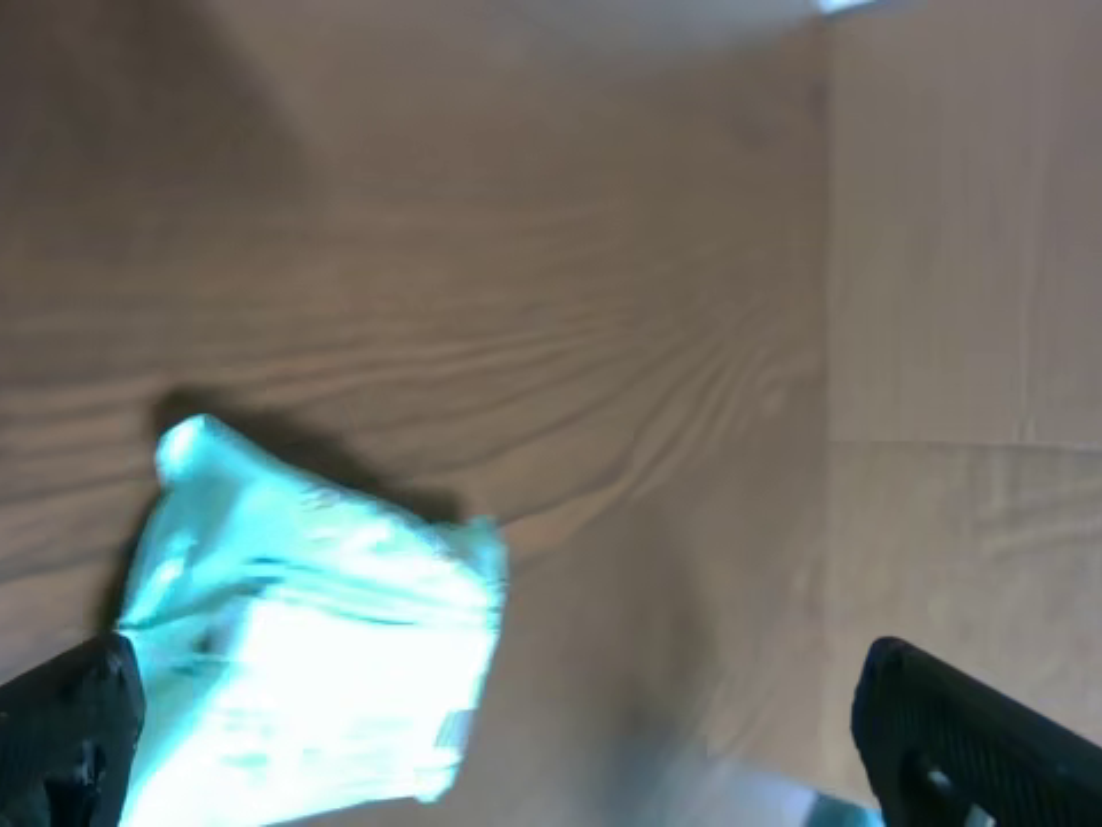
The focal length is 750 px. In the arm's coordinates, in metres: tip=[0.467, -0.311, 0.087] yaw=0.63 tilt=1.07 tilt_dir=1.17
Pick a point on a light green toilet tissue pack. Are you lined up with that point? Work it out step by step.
Light green toilet tissue pack: at (311, 619)
Where the gripper would land if it went straight down: (107, 588)
Gap right in the picture ≈ 0.028 m
Gap up in the picture ≈ -0.007 m
Picture right, in the arm's axes = (cos(yaw), sin(yaw)) = (cos(0.63), sin(0.63)) = (0.808, 0.589)
Picture up, in the arm's axes = (-sin(yaw), cos(yaw)) = (-0.589, 0.808)
Move = gap right * picture right + gap up * picture up = 0.028 * (0.808, 0.589) + (-0.007) * (-0.589, 0.808) = (0.027, 0.011) m
New position = tip + move = (0.467, -0.311) + (0.027, 0.011) = (0.494, -0.300) m
Distance to move = sqrt(0.027^2 + 0.011^2) = 0.029 m
Lined up (within 0.02 m)? 0.029 >= 0.02, so no
